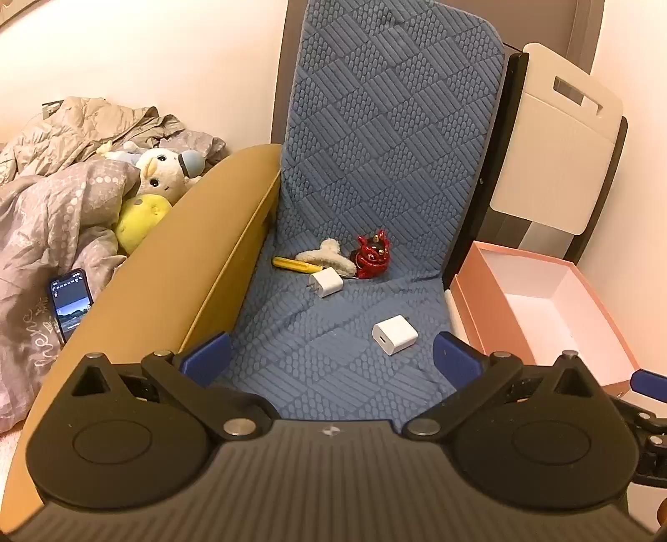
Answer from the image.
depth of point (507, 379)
3.1 inches
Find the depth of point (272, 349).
19.9 inches
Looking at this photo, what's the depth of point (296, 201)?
23.4 inches
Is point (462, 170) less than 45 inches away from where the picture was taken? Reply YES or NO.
YES
